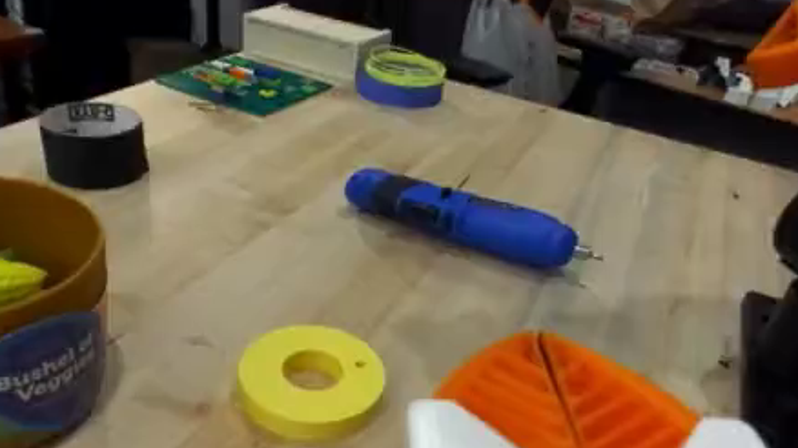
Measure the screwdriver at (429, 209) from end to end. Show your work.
Real span ≈ 21.3 cm
Endpoints: (344, 185), (580, 253)
Apparent span = √((580 − 344)² + (253 − 185)²) = 246 px
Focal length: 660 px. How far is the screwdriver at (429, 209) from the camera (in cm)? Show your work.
Distance from the camera = focal length × real span / apparent span = 660 × 21.3 / 246 = 57.1 cm
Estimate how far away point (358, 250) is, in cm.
55.4
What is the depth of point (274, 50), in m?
0.947
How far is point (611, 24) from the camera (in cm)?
168.6
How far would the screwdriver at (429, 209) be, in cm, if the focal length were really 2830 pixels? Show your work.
Distance from the camera = focal length × real span / apparent span = 2830 × 21.3 / 246 = 245.0 cm
